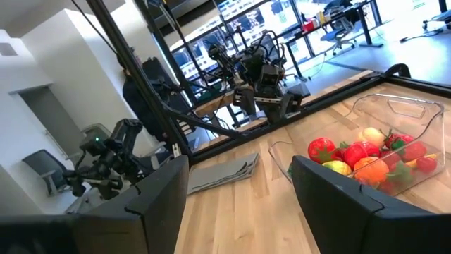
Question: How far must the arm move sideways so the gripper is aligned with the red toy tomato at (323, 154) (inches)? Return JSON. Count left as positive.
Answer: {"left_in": -7.3}

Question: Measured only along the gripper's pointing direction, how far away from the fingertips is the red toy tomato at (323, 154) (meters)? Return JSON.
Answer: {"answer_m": 0.314}

